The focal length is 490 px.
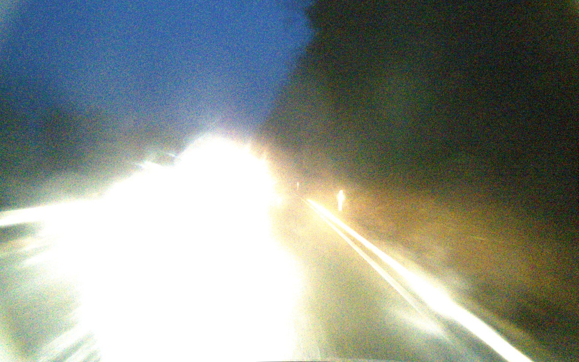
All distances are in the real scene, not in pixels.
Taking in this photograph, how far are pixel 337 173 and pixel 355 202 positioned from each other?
1907 cm

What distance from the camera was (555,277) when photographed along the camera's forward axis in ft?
20.8

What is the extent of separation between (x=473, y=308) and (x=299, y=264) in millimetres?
3871

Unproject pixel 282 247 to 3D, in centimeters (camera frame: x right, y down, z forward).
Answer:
(-27, 151, 1111)

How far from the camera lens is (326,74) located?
39.1 metres

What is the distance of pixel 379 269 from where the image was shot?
8466 millimetres

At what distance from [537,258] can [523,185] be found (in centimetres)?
389

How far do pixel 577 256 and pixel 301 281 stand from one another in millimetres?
3814

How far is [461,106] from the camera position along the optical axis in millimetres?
17076

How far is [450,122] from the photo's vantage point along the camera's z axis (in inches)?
687

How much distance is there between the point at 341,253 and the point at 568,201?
4369 mm

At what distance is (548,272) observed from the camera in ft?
21.4

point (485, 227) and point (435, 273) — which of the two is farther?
point (485, 227)

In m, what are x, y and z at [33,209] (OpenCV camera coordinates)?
(-6.28, 0.73, 11.73)

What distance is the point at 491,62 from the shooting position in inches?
637

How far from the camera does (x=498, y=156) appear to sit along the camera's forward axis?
13.5m

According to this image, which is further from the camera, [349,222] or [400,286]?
[349,222]

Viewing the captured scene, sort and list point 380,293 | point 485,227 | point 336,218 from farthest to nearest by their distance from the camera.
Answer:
point 336,218 > point 485,227 > point 380,293

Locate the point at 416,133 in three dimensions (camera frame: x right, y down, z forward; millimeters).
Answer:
(5908, -2062, 23541)

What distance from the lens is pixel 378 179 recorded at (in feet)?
102

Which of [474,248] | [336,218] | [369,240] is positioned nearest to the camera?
[474,248]

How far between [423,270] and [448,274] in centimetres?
41

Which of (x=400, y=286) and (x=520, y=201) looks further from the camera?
(x=520, y=201)
